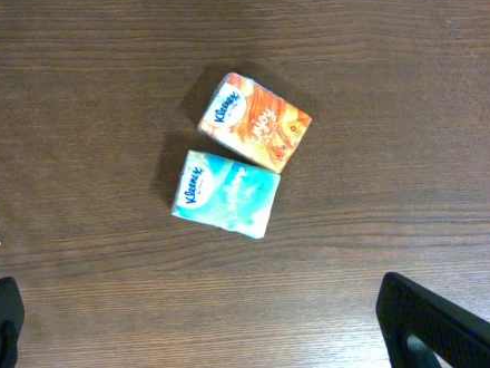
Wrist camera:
how much further forward from the fingertips to the teal pack seen at (227, 189)
[inches] No need to be exact. Answer in JSON.
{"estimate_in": 7}
Distance of the orange tissue pack seen at (257, 124) from the gripper fingertips, in inches? No need to be exact. Answer in JSON.
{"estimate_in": 8}
Looking at this frame, should the TCP go left to align with the teal pack seen at (227, 189)? Answer in JSON.
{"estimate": false}
